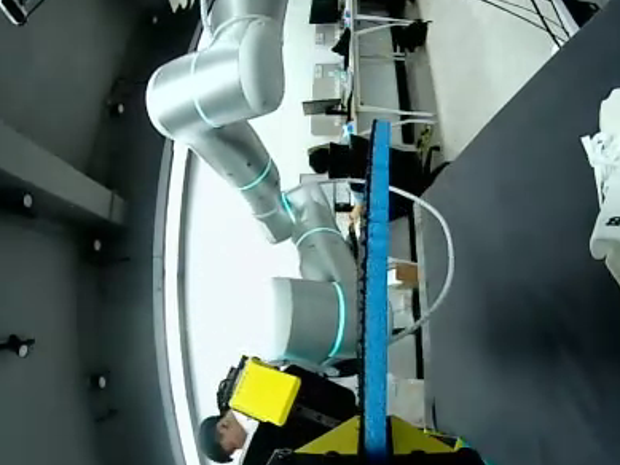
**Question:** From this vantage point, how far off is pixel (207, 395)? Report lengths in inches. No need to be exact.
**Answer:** 121 inches

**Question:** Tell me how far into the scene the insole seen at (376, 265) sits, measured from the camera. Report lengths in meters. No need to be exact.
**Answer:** 0.10 meters

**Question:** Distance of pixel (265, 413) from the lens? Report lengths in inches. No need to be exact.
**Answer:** 5 inches

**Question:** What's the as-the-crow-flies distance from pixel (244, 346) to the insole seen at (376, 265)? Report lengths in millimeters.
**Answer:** 3314 millimeters

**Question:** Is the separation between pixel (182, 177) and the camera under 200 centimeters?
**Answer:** no

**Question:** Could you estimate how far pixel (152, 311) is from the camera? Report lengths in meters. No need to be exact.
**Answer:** 2.90 meters

